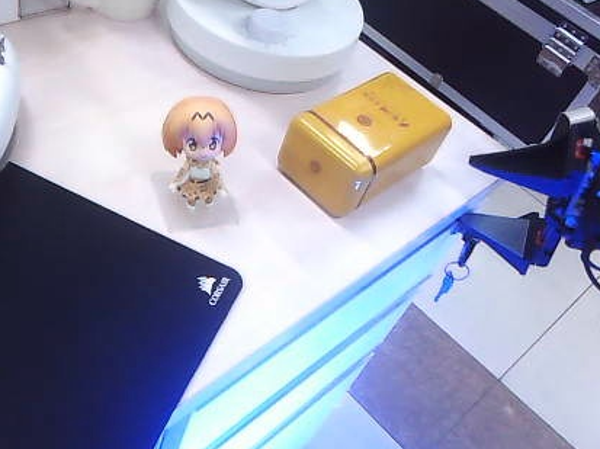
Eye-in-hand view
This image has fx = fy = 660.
Is more or less of the figurine near x=198, y=128 found on the photo's left half than on its right half?
=> more
To push the figurine near x=198, y=128 off the farther of the photo's left and right edges, which side of it do I poke, left or right?
=> left
